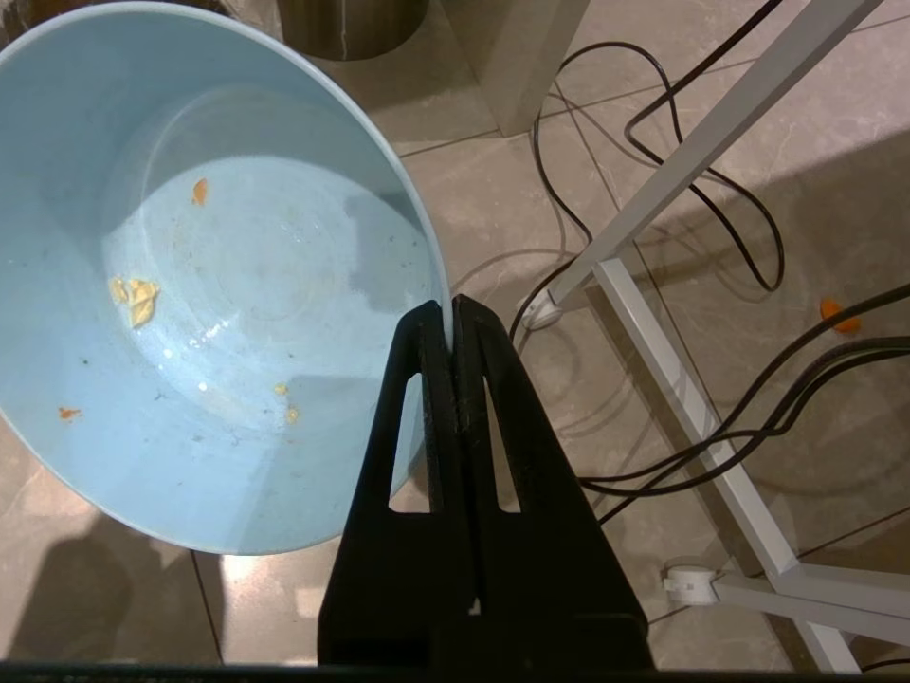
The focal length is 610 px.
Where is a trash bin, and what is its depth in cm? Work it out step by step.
Position in the image: (339, 29)
Opposite edges: (282, 30), (415, 30)
Apparent span = 415 − 282 = 133 px
Physical span ≈ 17.4 cm
Depth = focal length × physical span / apparent span = 610 × 17.4 / 133 = 79.8 cm
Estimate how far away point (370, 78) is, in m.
0.81
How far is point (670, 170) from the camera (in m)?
0.44
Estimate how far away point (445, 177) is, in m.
0.78
